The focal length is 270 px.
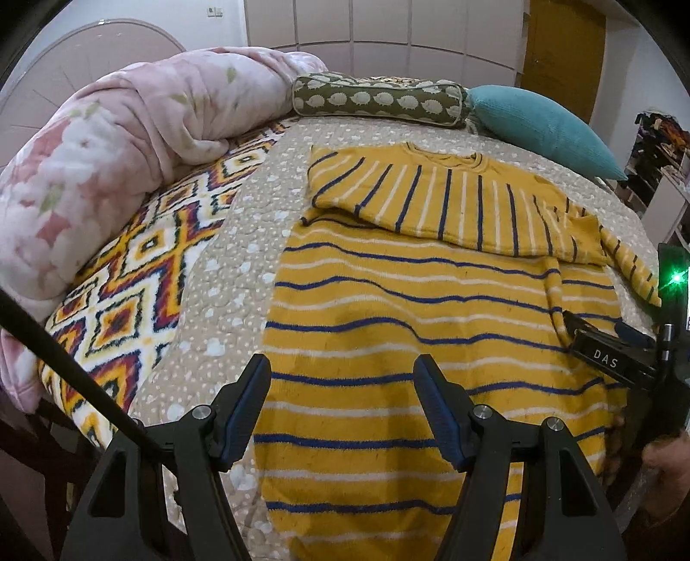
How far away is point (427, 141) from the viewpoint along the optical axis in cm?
44.9

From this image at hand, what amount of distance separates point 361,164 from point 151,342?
33.5 cm

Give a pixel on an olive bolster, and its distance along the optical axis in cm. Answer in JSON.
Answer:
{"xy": [380, 102], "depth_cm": 48.2}

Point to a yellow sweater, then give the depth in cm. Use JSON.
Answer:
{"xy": [414, 302], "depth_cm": 21.4}

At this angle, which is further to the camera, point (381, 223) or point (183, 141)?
point (183, 141)

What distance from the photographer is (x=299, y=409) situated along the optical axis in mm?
154

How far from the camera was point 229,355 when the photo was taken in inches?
7.29

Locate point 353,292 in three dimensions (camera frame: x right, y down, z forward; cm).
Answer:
(0.8, 0.2, 20.2)

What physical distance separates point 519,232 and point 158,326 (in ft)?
1.27

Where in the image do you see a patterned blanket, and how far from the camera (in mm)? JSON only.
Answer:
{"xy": [142, 281], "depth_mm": 251}

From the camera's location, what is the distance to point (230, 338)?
19.6 centimetres

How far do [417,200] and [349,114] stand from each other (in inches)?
16.35

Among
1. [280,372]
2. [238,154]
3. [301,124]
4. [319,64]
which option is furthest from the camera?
[319,64]

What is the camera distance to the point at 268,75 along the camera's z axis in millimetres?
442

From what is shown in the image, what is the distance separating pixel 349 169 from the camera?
32.5cm

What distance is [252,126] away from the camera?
1.693ft

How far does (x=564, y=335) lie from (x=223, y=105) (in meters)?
0.61

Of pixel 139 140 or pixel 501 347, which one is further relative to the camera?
pixel 139 140

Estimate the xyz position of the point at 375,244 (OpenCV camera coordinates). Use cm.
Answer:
(3.2, -4.5, 25.7)

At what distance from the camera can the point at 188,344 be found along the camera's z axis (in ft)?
0.62

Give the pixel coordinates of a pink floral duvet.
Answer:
[121, 143]
